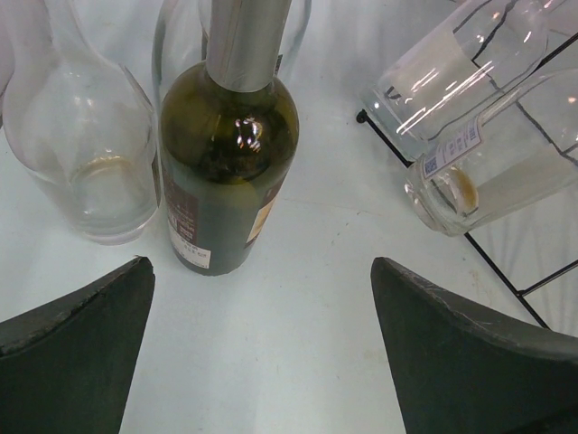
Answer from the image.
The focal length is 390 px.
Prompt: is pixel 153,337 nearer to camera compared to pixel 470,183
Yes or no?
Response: yes

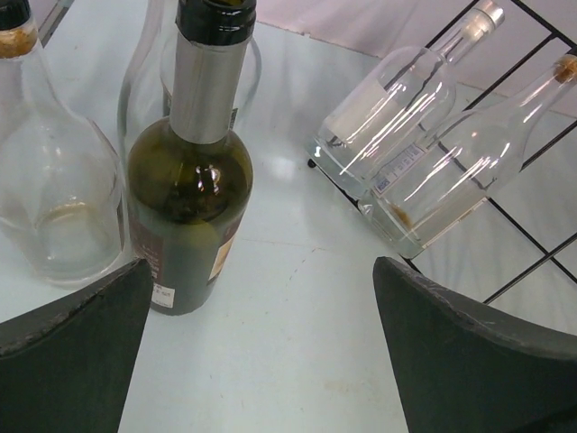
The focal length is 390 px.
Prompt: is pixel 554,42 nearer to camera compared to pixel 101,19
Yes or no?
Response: no

